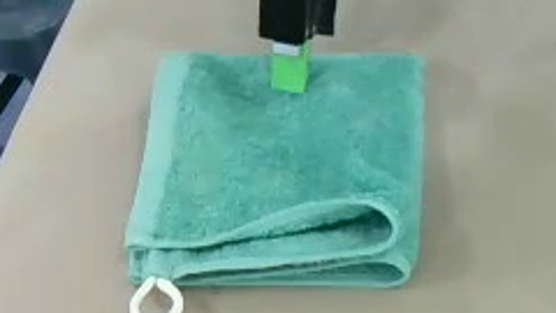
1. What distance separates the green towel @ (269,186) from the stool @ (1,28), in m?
Approximately 1.056 meters.
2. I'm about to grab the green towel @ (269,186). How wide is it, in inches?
6.9 inches wide.
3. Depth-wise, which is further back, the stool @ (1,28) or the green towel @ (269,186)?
My answer is the stool.
